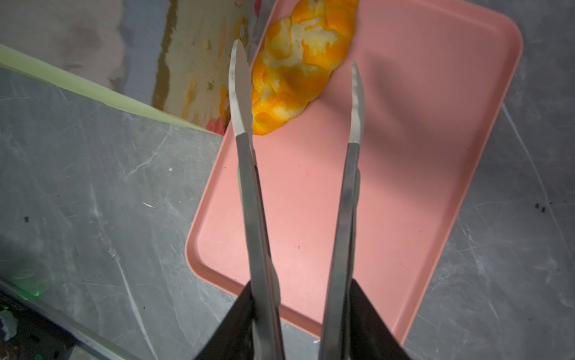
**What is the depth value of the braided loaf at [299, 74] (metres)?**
0.205 metres

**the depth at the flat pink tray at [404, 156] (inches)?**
9.1 inches

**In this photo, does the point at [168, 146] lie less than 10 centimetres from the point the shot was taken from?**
No

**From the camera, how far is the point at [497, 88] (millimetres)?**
222 millimetres

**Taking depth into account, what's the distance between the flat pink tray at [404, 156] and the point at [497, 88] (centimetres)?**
12.1 centimetres

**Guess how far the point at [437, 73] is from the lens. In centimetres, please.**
22.8 centimetres

